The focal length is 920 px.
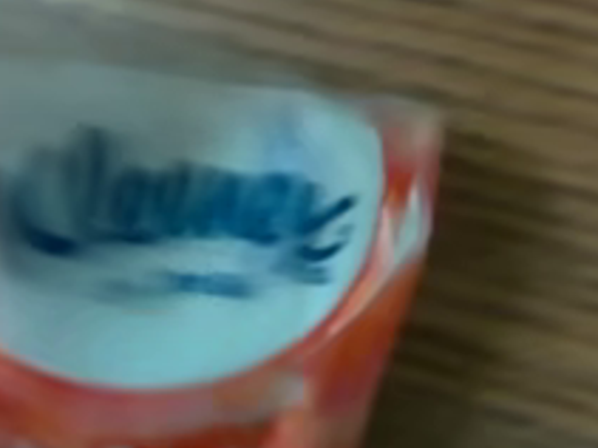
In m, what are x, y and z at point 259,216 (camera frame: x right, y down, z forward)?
(-0.004, -0.001, 0.089)

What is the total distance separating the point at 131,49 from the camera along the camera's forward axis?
0.353ft

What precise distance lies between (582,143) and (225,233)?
0.040 m

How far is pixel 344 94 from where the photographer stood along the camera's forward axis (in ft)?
0.340

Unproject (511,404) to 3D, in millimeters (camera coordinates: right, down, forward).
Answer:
(24, 20, 104)

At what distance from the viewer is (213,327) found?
8.9 cm

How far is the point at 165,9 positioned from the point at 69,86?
20 millimetres

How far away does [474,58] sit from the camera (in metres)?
0.101

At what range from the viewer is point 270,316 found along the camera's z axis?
89 mm

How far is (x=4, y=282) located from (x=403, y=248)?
39 millimetres

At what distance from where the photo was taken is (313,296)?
9.0 cm

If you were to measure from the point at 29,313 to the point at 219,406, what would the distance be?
0.020m

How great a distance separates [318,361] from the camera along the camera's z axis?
0.091 metres

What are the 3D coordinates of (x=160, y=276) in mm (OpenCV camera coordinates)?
(-13, 5, 89)

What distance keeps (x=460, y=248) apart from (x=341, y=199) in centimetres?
2.0

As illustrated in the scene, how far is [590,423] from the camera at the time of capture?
102 millimetres

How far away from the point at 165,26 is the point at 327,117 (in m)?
0.027

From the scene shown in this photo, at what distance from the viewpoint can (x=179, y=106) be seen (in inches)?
3.63
